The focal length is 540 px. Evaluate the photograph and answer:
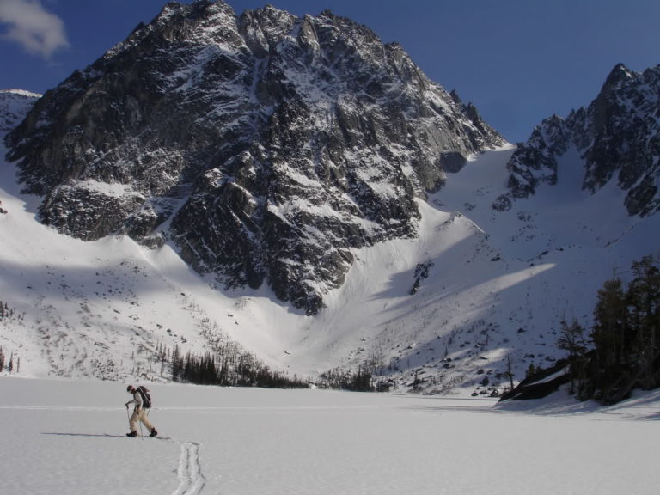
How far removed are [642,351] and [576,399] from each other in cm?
880

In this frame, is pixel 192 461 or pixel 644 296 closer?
pixel 192 461

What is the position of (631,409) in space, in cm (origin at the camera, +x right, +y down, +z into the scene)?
(2591, 1394, 4631)

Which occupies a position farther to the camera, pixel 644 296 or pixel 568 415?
pixel 644 296

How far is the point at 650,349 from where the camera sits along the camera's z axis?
50750 mm

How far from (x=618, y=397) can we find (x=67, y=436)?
47.4 metres

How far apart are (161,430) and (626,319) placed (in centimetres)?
5141

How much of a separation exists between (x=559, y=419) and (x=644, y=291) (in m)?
22.5

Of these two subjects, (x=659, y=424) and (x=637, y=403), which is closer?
(x=659, y=424)

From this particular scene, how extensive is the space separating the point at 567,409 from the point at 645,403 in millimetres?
8010

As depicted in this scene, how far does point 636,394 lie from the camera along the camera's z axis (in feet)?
167

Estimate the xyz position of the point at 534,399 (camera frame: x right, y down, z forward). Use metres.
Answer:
(24.21, 17.99, 63.84)

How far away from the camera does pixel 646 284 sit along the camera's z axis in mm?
58344

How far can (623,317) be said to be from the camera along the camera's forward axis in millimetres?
58594

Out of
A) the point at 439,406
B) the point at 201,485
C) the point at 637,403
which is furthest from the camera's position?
the point at 439,406

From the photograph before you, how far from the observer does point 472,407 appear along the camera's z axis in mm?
69562

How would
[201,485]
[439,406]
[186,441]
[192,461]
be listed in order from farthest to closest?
[439,406] > [186,441] > [192,461] > [201,485]

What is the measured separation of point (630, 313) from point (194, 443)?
54.7 metres

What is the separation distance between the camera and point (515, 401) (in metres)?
65.4

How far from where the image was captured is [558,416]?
48.2 metres

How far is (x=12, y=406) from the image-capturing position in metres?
41.8

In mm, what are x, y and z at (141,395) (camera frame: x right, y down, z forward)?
(-8788, 6906, 25078)

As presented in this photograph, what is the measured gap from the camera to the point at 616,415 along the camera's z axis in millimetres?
44094
